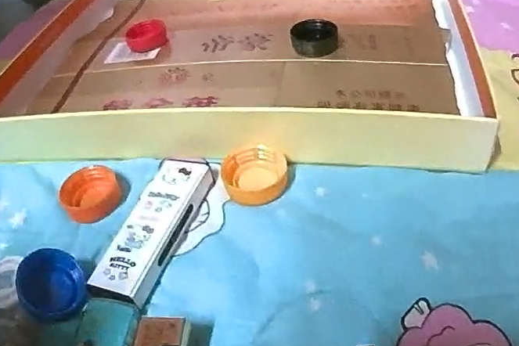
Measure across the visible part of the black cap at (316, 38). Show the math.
Actual size: about 3.0 cm
Endpoints: (290, 38), (339, 38)
Size in the image = 339 - 290 = 49 px
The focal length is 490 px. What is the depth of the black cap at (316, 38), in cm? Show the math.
Depth = focal length * actual size / size in the image = 490 * 3.0 / 49 = 30.0 cm
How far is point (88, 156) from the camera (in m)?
0.251
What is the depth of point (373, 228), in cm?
20.3
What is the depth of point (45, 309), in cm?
18.2
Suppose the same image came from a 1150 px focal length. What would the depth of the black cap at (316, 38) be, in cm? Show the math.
Depth = focal length * actual size / size in the image = 1150 * 3.0 / 49 = 70.4 cm
